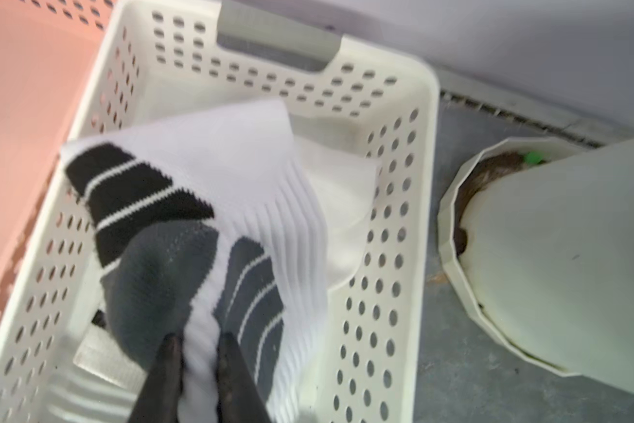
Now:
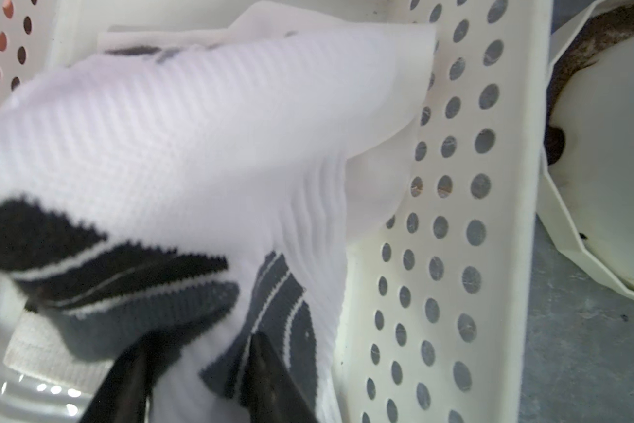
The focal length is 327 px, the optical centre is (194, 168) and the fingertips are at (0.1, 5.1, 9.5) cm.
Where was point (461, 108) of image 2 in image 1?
[391, 213]
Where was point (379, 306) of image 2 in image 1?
[344, 341]
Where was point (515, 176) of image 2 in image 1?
[413, 257]
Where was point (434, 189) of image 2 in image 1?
[377, 261]
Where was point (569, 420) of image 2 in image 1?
out of view
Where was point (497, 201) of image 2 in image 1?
[406, 271]
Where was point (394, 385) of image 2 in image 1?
[351, 395]
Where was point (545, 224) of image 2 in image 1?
[459, 295]
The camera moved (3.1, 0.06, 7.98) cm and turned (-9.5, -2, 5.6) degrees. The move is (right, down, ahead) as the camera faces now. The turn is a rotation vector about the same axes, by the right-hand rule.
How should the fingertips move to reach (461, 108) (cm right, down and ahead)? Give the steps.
Match in image 1: (391, 213)
Lens distortion: small
Corrected for the turn = (391, 213) rotated by (9.5, 2, -5.6) degrees = (407, 139)
Disparity in x = 407 - 461 = -54 px
Pixels from centre = 407 - 194 = 213 px
Depth = (focal length * move right - pixels from centre * move ahead) / disparity = (327 * 3.1 - 213 * 7.98) / (-54) = (1013.7 - 1699.74) / (-54) = -686.04 / (-54) = 12.7 cm
Right of the camera: about 10.3 cm
Down from the camera: about -2.2 cm
From the fingertips = (right, down, depth) - fingertips = (10.3, -2.2, 12.7) - (0.1, 5.1, 9.5) = (10.2, -7.3, 3.2) cm
If I closed now, would that point be between the fingertips? no
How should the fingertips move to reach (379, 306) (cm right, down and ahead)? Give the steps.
Match in image 1: (344, 341)
Lens distortion: small, but non-square pixels can throw off triangulation
Estimated depth: about 15.7 cm
Right of the camera: about 8.9 cm
Down from the camera: about 6.2 cm
From the fingertips = (right, down, depth) - fingertips = (8.9, 6.2, 15.7) - (0.1, 5.1, 9.5) = (8.8, 1.1, 6.2) cm
If I closed now, would that point be between the fingertips? no
